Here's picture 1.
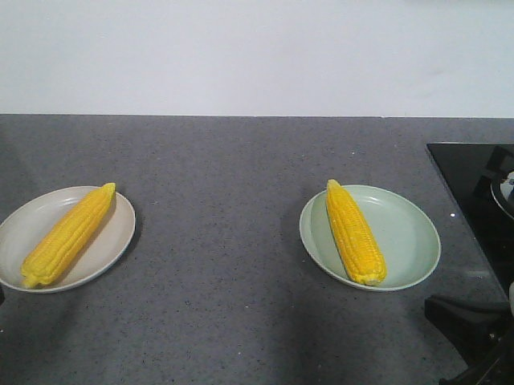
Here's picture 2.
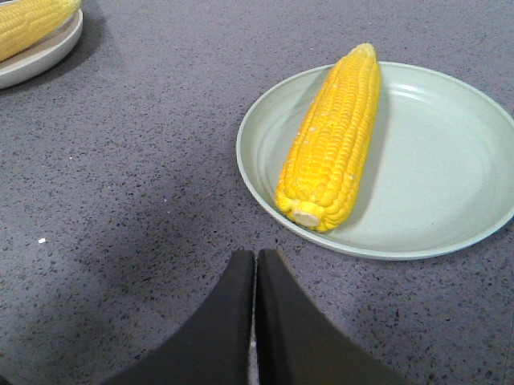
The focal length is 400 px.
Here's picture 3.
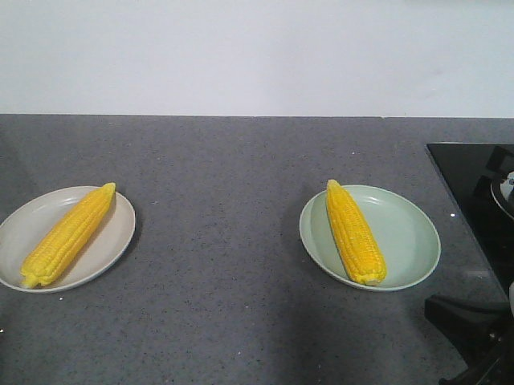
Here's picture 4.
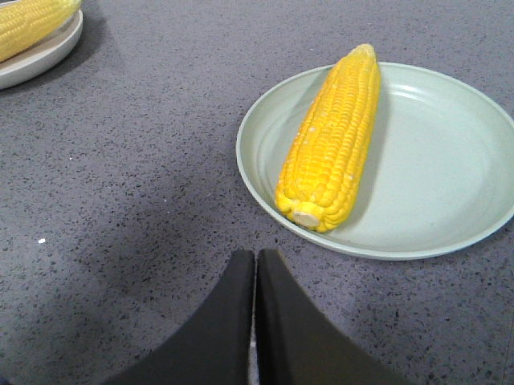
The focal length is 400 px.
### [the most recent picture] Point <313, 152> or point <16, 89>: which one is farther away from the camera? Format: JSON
{"result": "point <16, 89>"}

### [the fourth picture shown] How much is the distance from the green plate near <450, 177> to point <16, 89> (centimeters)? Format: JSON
{"result_cm": 40.0}

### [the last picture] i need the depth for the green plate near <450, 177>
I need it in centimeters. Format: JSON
{"result_cm": 28.5}

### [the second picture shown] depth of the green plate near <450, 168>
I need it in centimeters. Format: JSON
{"result_cm": 29.1}

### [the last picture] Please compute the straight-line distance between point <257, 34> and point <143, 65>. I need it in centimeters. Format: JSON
{"result_cm": 12.7}

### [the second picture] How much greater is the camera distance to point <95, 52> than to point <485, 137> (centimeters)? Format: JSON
{"result_cm": 13.4}

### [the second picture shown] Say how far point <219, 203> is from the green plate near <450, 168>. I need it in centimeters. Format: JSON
{"result_cm": 16.8}

